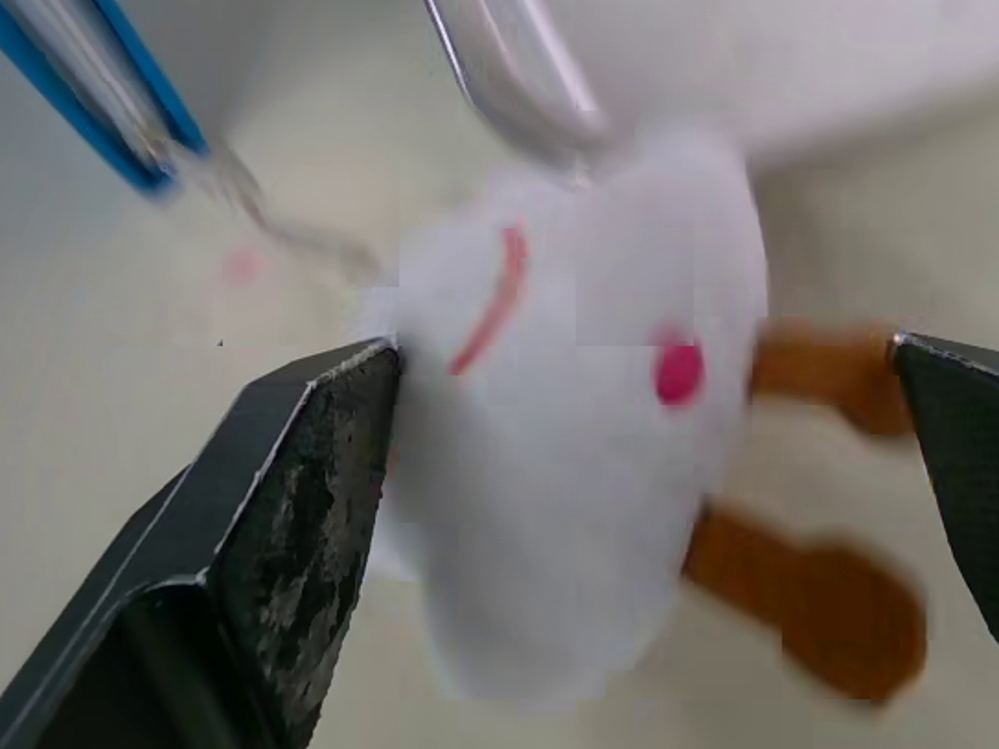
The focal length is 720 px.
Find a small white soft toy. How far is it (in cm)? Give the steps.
Location: (576, 426)
Edges: (561, 183), (583, 696)
Size in the image = sqrt((583 - 561)^2 + (696 - 183)^2) = 513 px
True size ≈ 7.0 cm
Distance from the camera = focal length * true size / size in the image = 720 * 7.0 / 513 = 9.8 cm
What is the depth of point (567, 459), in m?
0.09
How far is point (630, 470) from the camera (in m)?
0.09
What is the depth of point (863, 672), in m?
0.09
